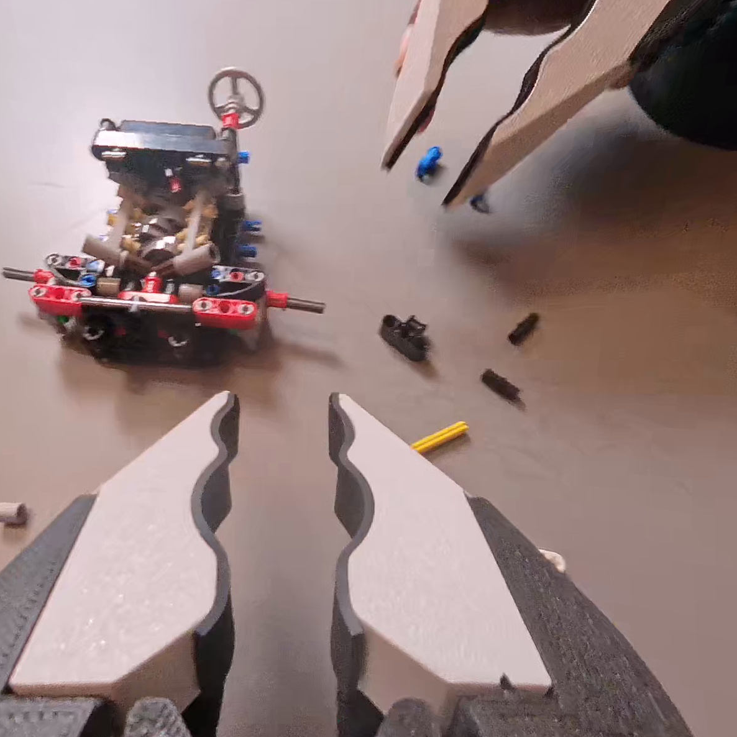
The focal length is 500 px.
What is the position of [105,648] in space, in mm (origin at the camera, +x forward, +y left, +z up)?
(57, 35, -38)

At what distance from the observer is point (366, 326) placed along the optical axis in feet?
0.741

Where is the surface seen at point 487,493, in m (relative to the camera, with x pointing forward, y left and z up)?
(0.194, -0.043, -0.049)

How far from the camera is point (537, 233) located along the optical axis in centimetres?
26.7

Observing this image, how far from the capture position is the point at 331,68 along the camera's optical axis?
313 millimetres

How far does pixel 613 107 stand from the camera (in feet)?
1.056

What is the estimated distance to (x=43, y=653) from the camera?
5.5 cm

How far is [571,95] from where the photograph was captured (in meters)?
0.192

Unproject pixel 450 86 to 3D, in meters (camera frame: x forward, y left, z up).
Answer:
(0.317, -0.040, 0.150)

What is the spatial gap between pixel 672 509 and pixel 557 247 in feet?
0.417

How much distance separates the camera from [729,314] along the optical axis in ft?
0.839

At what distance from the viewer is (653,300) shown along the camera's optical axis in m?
0.255

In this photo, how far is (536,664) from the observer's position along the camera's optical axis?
65mm
